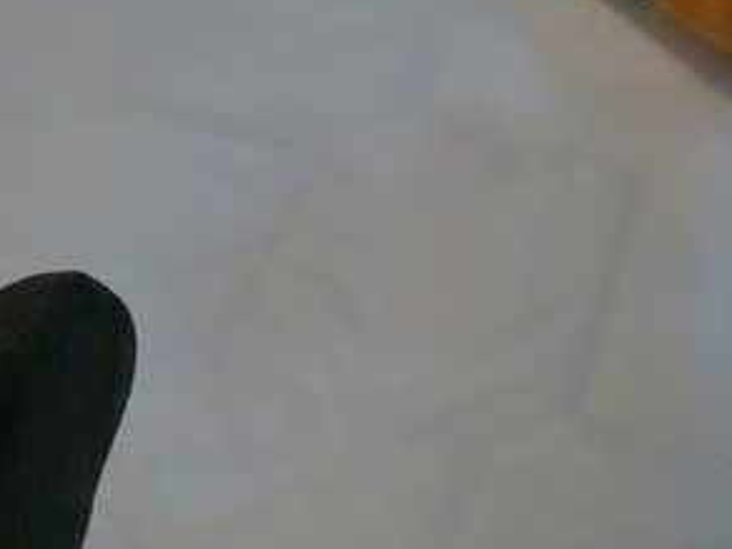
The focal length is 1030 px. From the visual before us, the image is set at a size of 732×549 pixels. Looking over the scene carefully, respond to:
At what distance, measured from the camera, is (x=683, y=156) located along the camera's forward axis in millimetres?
328

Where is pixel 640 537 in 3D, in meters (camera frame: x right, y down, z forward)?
(0.073, 0.070, 0.277)

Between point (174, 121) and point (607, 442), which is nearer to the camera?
point (607, 442)

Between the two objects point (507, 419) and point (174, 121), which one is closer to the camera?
point (507, 419)

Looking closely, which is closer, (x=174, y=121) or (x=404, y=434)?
(x=404, y=434)

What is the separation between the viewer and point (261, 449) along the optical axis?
0.30 metres

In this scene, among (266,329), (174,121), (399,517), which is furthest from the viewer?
(174,121)

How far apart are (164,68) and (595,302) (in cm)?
19.5

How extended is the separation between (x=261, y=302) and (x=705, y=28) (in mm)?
169

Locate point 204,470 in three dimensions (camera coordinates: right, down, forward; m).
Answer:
(-0.047, 0.057, 0.299)

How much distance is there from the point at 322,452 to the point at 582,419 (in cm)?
7.5

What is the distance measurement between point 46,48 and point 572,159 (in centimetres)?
22.5

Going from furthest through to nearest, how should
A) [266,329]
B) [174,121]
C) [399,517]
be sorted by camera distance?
[174,121] > [266,329] > [399,517]

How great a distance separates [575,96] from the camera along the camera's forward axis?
1.147 ft

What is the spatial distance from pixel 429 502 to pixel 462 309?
0.200ft

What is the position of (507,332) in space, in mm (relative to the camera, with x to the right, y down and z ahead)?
(42, 17, 307)

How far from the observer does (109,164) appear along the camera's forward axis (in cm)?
37.5

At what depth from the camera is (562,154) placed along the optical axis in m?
0.34

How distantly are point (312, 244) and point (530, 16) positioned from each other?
121 mm

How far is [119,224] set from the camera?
0.36 metres

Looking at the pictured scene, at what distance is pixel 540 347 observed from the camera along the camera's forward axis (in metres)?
0.30

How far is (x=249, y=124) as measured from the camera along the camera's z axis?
1.223 feet

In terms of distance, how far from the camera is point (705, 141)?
1.078 ft
